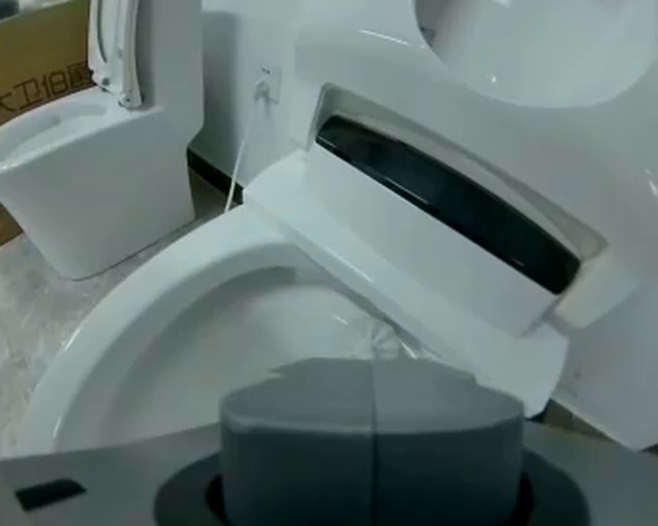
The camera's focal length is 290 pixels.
**What's the depth to the bowl at [171, 331]? Tell me briefly.**
It's 11.8in away.

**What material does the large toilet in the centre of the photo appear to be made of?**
Glossy white ceramic

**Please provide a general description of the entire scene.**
The scene shows white bathroom fixtures viewed from above, including a large toilet with a glossy black panel and another toilet with its seat raised in the upper left. A brown box stands at the left edge, and a white cord runs from the wall behind the fixtures. Part of a grey gripper is visible along the bottom of the image.

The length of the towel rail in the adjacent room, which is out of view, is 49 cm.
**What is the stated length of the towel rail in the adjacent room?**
The stated length of the towel rail is 49 cm.

**Taking the surface at [222, 268] as the reference, how far behind it is the surface at [152, 194] in depth? Tell me briefly.**
I'd say 15.6in.

**camera to the surface at [569, 138] distance pls
Tell me briefly.**
Approximately 5.9in.

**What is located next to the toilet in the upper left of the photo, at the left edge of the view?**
A brown cardboard box with dark printed characters is next to that toilet.

